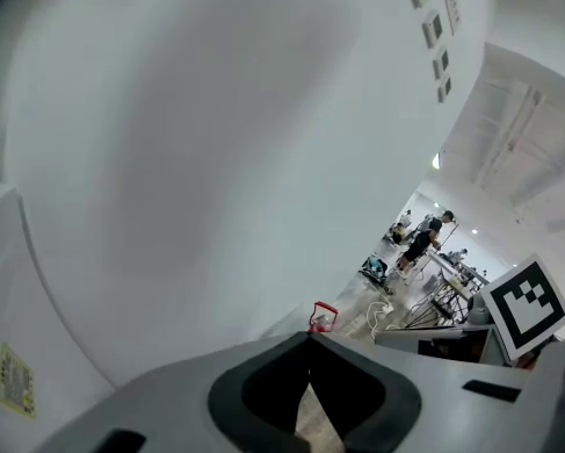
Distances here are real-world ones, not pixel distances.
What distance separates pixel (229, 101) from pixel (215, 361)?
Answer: 26.4 cm or so.
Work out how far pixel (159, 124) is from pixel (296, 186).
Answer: About 25.0 cm, straight-line.
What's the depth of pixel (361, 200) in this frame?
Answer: About 52.9 cm.
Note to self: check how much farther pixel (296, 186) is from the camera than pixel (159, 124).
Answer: Just about 17.7 cm.
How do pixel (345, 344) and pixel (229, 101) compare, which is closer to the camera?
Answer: Pixel (345, 344) sits closer.
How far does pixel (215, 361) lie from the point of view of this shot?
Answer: The camera is 6.7 cm from pixel (215, 361).
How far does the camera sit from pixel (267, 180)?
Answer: It's roughly 30.8 cm from the lens.
